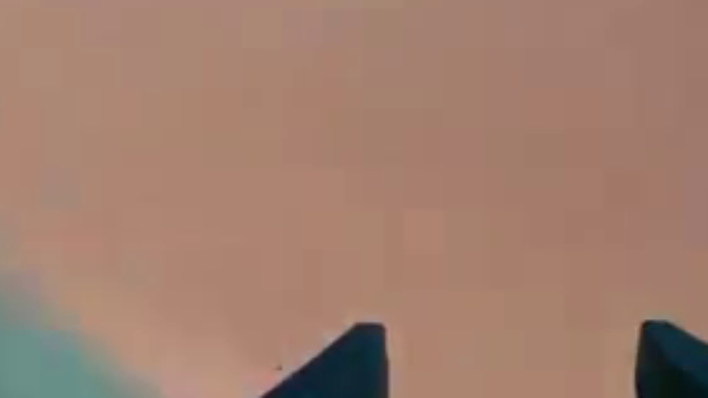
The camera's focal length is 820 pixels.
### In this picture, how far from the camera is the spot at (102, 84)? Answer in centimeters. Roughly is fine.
23 cm or so.

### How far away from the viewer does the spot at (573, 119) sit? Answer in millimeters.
176 mm from the camera.

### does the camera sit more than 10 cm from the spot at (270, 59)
yes

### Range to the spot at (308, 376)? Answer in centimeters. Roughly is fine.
I'd estimate 9 cm.

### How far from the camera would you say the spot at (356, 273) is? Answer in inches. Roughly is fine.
I'd estimate 8 in.

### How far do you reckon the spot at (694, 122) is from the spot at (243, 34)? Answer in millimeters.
They're about 107 mm apart.

